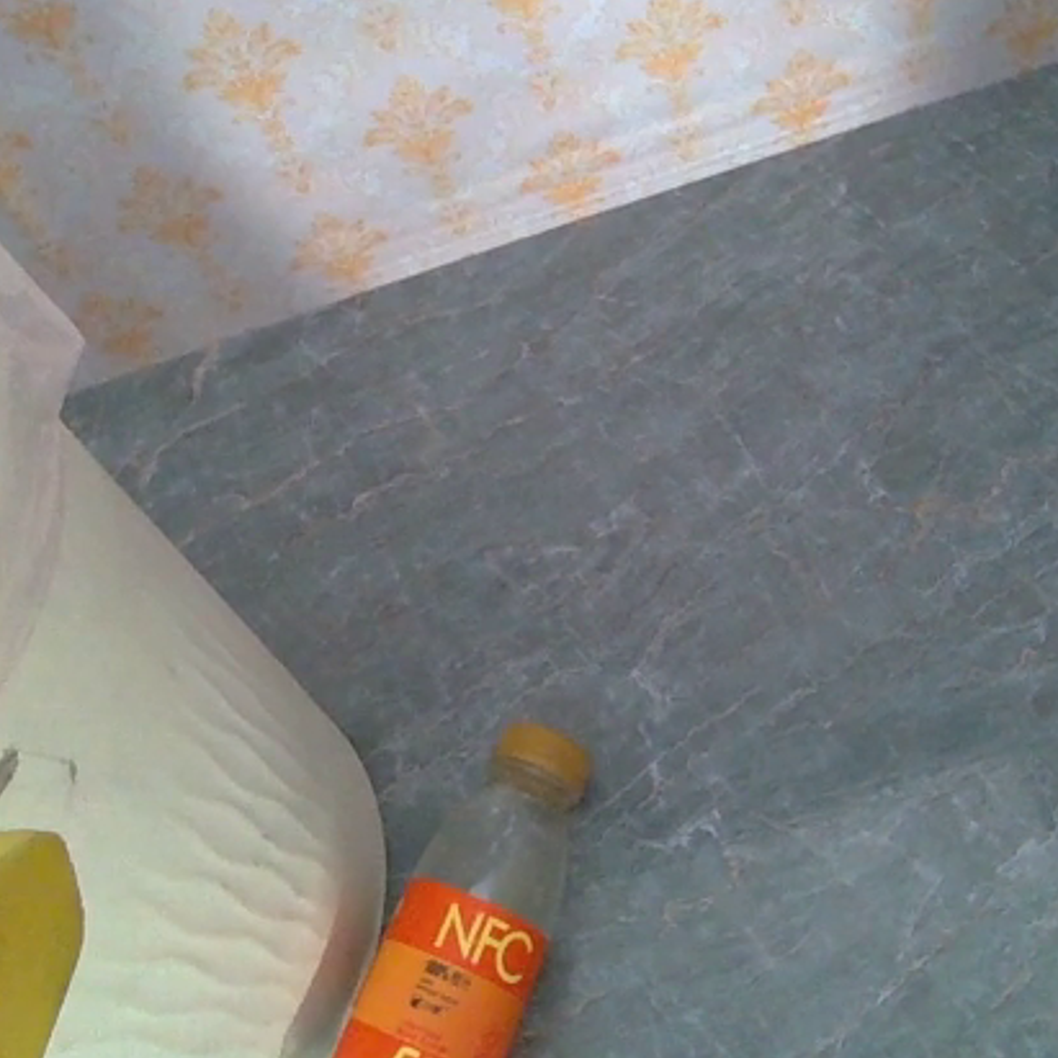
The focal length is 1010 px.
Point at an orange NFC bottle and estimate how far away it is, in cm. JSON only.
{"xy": [428, 1033], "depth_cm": 33.8}
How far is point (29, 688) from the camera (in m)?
0.206
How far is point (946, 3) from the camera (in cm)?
56.0
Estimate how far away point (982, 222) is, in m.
0.553
